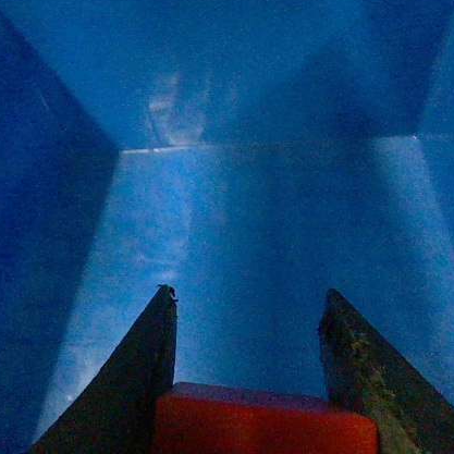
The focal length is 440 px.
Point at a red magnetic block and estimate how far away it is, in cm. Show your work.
Position in the image: (200, 418)
Endpoints: (156, 418), (367, 418)
Apparent span = 367 − 156 = 211 px
Real span ≈ 3.6 cm
Depth = focal length × real span / apparent span = 440 × 3.6 / 211 = 7.5 cm
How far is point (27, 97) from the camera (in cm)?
33.6
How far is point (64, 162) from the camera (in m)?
0.374
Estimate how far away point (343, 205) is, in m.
0.332
